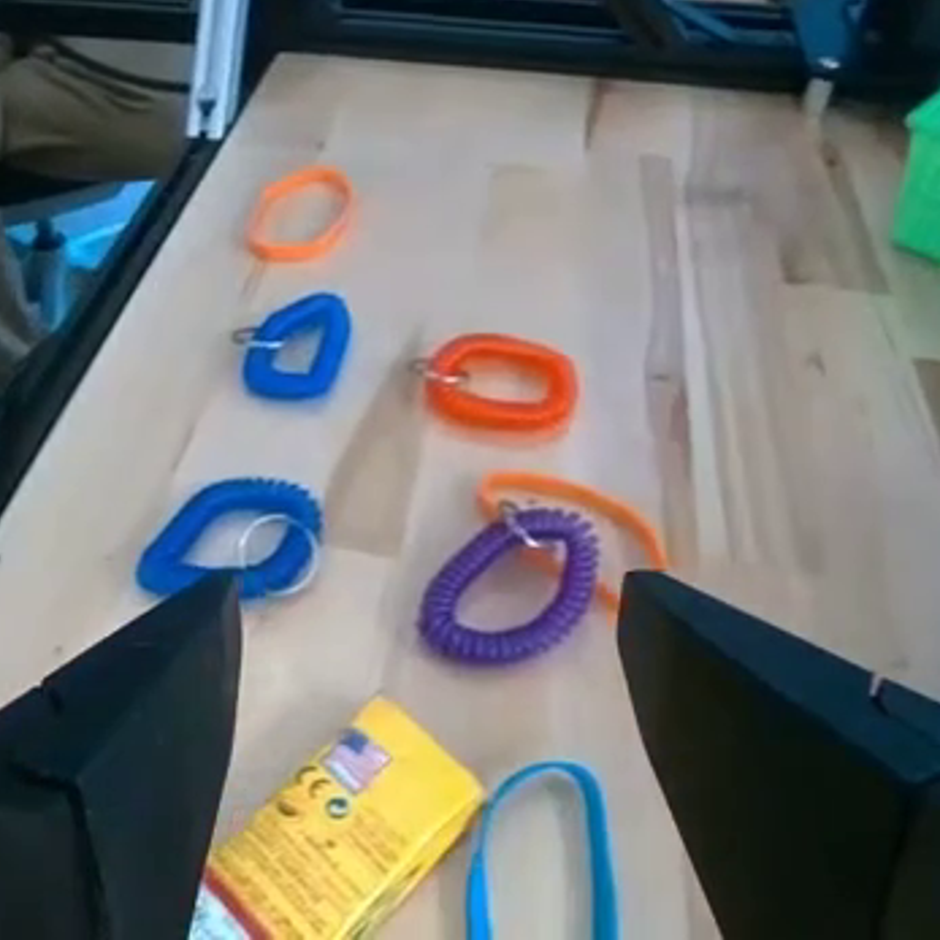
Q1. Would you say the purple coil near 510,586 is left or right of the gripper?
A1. right

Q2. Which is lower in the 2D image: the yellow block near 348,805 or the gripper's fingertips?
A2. The yellow block near 348,805.

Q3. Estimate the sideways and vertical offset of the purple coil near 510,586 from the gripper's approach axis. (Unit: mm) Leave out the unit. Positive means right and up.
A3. 34, -79

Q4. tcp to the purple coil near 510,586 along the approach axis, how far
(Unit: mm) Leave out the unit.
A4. 144

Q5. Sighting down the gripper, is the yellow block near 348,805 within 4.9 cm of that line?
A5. No.

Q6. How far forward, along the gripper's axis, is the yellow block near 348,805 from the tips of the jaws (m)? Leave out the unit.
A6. 0.074

